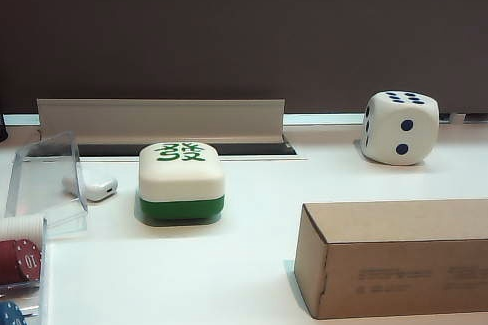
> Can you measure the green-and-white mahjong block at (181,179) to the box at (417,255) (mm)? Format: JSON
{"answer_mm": 218}
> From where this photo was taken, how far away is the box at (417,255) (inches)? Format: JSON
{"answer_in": 13}
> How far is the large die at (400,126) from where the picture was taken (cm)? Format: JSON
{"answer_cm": 59}
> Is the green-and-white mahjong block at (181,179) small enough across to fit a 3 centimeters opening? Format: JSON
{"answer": false}
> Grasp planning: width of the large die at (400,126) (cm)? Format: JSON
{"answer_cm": 10}
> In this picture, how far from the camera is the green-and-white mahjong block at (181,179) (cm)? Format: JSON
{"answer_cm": 43}
